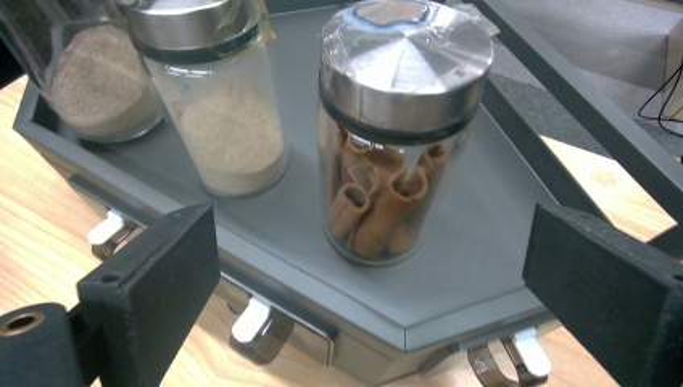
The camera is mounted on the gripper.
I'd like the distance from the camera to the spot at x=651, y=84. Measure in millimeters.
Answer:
It's about 1479 mm away.
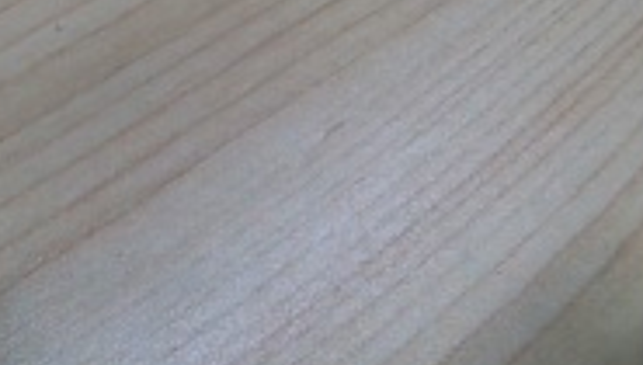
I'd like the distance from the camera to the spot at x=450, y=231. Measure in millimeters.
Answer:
It's about 125 mm away.
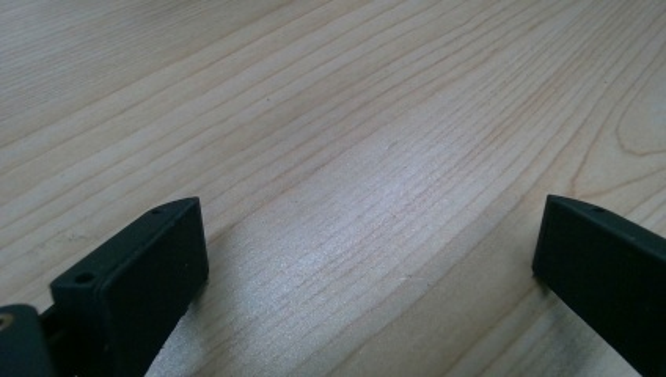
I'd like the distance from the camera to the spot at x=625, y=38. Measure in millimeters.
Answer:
It's about 155 mm away.
